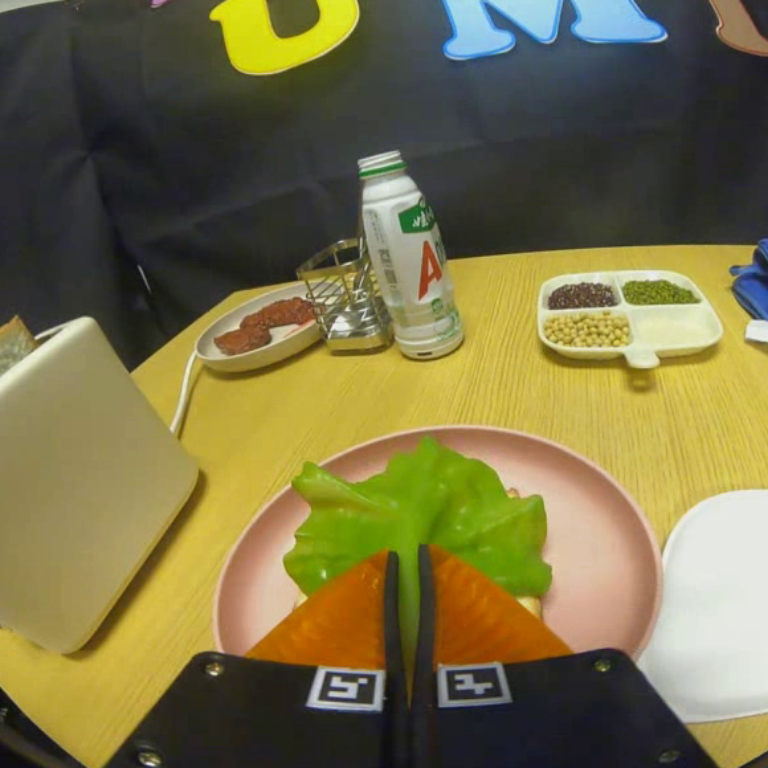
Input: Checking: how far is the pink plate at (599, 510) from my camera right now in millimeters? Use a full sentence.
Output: The distance from the camera to the pink plate at (599, 510) is 186 millimetres.
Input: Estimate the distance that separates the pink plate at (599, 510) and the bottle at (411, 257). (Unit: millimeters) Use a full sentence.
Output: The distance of the pink plate at (599, 510) from the bottle at (411, 257) is about 257 millimetres.
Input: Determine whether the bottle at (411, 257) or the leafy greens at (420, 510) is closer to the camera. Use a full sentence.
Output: Measured from the camera, the closer of the bottle at (411, 257) and the leafy greens at (420, 510) is the leafy greens.
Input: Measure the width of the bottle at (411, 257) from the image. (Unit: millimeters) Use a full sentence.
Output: Edge to edge, the bottle at (411, 257) spans 62 millimetres.
